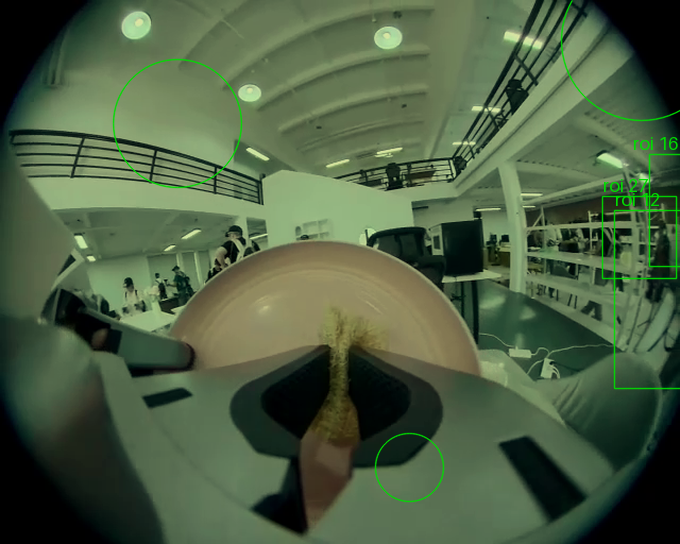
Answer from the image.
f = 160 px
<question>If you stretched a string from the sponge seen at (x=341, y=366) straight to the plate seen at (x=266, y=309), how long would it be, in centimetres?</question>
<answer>8.6 cm</answer>
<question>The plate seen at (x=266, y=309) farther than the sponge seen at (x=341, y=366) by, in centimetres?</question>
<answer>3.9 cm</answer>
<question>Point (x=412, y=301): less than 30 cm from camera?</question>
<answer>yes</answer>
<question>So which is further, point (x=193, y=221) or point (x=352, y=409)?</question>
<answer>point (x=193, y=221)</answer>
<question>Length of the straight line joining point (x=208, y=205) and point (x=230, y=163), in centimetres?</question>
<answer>146.9 cm</answer>
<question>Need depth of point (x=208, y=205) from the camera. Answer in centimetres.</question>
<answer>271.1 cm</answer>
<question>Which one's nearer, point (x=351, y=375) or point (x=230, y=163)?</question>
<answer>point (x=351, y=375)</answer>
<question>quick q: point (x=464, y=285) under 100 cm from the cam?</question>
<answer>no</answer>
